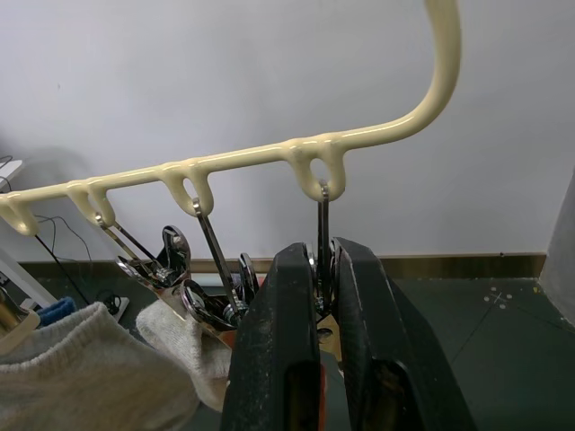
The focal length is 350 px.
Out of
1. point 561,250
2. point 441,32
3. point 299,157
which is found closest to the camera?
point 441,32

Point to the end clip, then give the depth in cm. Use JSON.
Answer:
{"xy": [321, 269], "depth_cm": 9.7}

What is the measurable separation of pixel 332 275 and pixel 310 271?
0.68 inches

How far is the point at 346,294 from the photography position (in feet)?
0.27

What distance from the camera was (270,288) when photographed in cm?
7.5

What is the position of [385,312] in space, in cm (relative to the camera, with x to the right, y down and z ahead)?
(1.9, 1.9, 6.8)

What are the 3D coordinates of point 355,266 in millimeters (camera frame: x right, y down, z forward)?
(15, 12, 81)

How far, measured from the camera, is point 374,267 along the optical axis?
80 mm

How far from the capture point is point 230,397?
60mm

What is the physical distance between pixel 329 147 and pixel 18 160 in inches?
44.58

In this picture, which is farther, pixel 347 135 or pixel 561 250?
pixel 561 250

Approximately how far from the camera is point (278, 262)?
0.08m

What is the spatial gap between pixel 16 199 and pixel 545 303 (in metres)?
1.22

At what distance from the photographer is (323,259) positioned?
3.87 inches

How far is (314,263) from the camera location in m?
0.09

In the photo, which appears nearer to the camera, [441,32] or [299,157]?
[441,32]

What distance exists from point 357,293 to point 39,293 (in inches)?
48.26

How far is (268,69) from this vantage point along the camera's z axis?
78.8 centimetres
